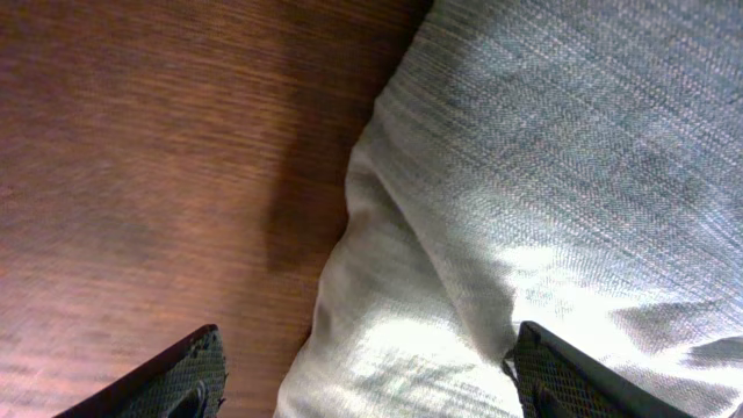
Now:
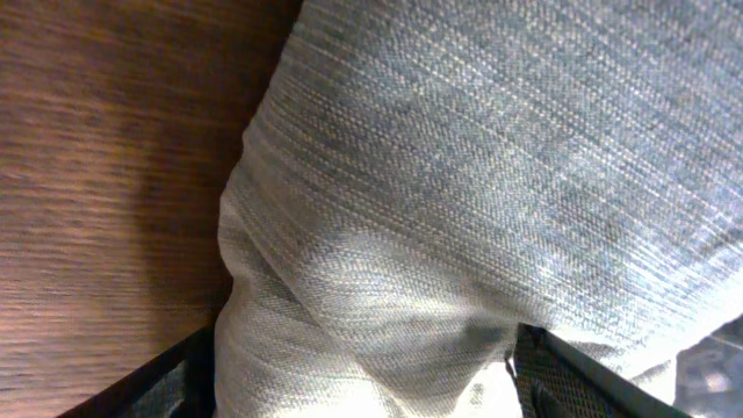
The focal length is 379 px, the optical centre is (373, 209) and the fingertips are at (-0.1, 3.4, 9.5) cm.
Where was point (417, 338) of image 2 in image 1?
[495, 280]
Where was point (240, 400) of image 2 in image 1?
[354, 299]
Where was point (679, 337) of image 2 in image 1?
out of view
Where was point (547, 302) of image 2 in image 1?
[626, 256]
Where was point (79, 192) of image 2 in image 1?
[257, 140]
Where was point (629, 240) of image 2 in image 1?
[705, 203]
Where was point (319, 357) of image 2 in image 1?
[417, 275]
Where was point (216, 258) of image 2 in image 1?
[339, 201]
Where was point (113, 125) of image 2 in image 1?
[285, 93]
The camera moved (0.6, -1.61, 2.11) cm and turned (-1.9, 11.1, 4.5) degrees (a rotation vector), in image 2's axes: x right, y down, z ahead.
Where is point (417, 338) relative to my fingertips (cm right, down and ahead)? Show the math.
Match in image 1: (495, 280)
Lens distortion: small
With the camera's turn undone = (495, 280) rotated by (1.9, -11.1, -4.5) degrees = (422, 258)
Shift in y = 258 - 338 = -80 px
Pixels from centre = 258 - 209 = 49 px
Depth = (focal length · move down - pixels from centre · move ahead) / shift = (379 · (-1.61) - 49 · 2.11) / (-80) = (-610.19 - 103.39) / (-80) = -713.58 / (-80) = 8.9 cm
Right of the camera = (x - centre x) · depth / focal length = (417 - 373) · 8.9 / 379 = 1.0 cm
Down from the camera = (y - centre y) · depth / focal length = (338 - 209) · 8.9 / 379 = 3.0 cm
From the fingertips = (right, down, depth) - fingertips = (1.0, 3.0, 8.9) - (-0.1, 3.4, 9.5) = (1.1, -0.4, -0.6) cm
Between the fingers? yes
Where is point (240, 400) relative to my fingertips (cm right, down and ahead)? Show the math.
Match in image 1: (354, 299)
Lens distortion: small
With the camera's turn undone = (354, 299) rotated by (1.9, -11.1, -4.5) degrees = (286, 292)
Shift in y = 292 - 400 = -108 px
Pixels from centre = 292 - 209 = 83 px
Depth = (focal length · move down - pixels from centre · move ahead) / shift = (379 · (-1.61) - 83 · 2.11) / (-108) = (-610.19 - 175.13) / (-108) = -785.32 / (-108) = 7.3 cm
Right of the camera = (x - centre x) · depth / focal length = (240 - 373) · 7.3 / 379 = -2.6 cm
Down from the camera = (y - centre y) · depth / focal length = (400 - 209) · 7.3 / 379 = 3.7 cm
From the fingertips = (right, down, depth) - fingertips = (-2.6, 3.7, 7.3) - (-0.1, 3.4, 9.5) = (-2.5, 0.3, -2.2) cm
Between the fingers? maybe
